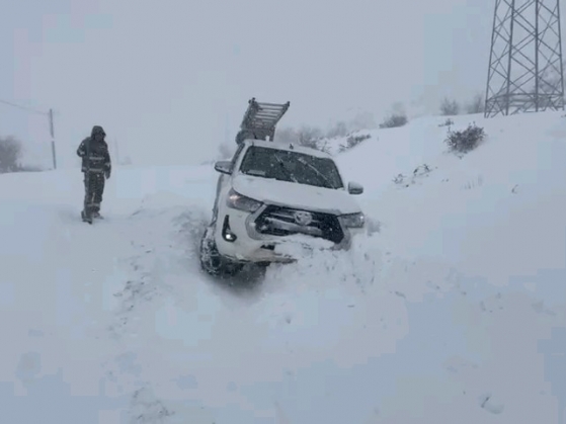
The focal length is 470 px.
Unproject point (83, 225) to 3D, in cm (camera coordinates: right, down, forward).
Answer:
(-334, 22, 814)

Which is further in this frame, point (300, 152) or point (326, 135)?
point (326, 135)

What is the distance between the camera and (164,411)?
3.31 metres

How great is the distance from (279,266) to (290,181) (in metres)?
1.39

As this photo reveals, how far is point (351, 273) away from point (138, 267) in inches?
108

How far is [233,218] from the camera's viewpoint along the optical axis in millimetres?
5689

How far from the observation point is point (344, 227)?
5.81m

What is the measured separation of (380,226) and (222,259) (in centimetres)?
379

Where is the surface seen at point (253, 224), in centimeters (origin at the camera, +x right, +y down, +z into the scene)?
(-34, 14, 551)

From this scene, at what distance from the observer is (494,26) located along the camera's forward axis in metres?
18.0

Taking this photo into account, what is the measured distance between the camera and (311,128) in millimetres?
42051

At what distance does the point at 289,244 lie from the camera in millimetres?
5420

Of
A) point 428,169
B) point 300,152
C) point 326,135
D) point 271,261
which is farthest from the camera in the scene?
point 326,135

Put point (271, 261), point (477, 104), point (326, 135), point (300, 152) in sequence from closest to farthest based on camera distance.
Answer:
1. point (271, 261)
2. point (300, 152)
3. point (477, 104)
4. point (326, 135)

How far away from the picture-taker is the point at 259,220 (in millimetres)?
5540

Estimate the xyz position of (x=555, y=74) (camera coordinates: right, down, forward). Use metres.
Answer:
(25.18, -12.76, 41.64)

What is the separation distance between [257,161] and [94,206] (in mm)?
3585

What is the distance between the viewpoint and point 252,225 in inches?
217

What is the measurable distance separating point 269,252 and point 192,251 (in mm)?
2199

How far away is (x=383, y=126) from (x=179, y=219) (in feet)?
57.4

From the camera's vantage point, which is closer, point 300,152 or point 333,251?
point 333,251

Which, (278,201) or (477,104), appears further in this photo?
(477,104)

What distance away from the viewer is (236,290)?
5915 millimetres
